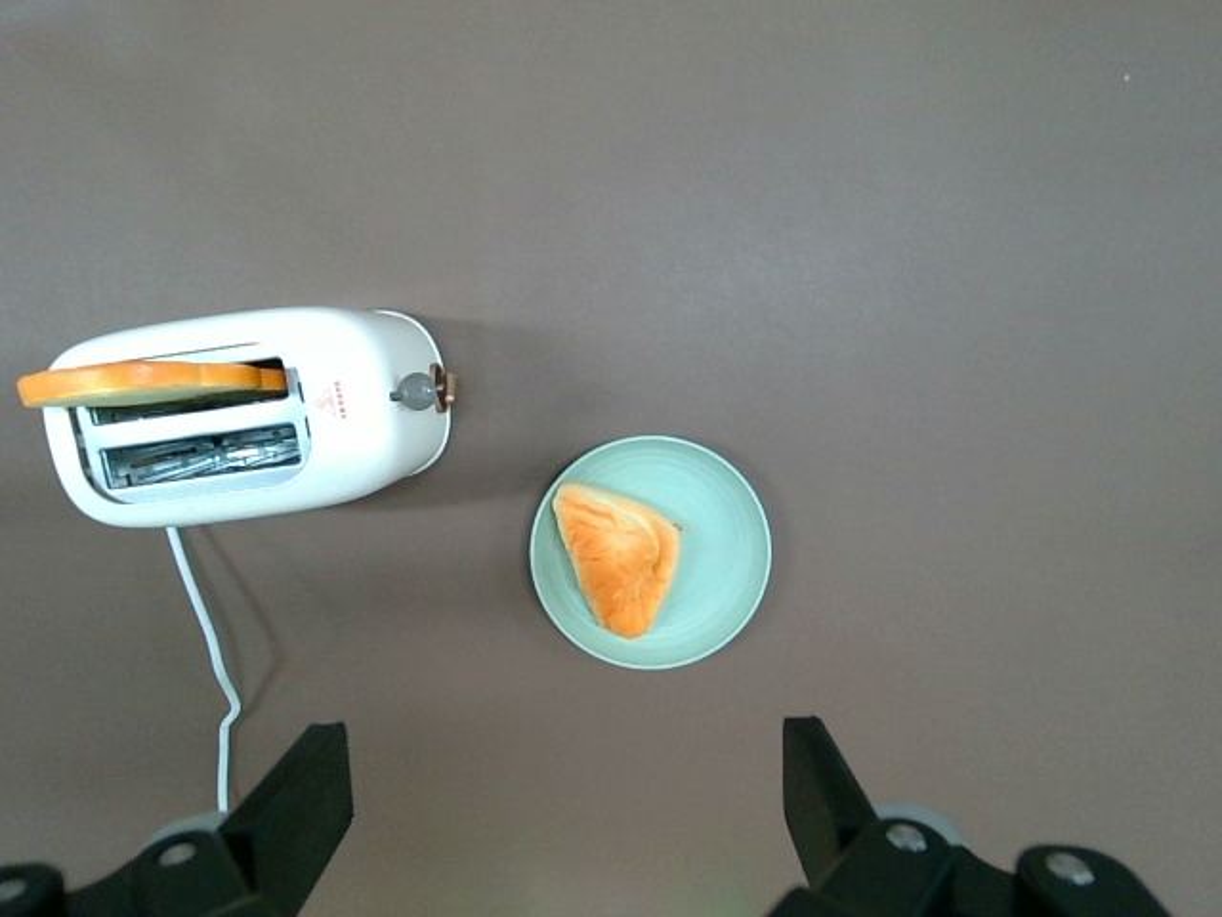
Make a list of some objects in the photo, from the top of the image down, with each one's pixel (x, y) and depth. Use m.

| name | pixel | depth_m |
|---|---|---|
| bread slice | [126, 383] | 0.392 |
| white toaster | [363, 407] | 0.459 |
| bread slice | [623, 553] | 0.588 |
| light green plate | [726, 558] | 0.628 |

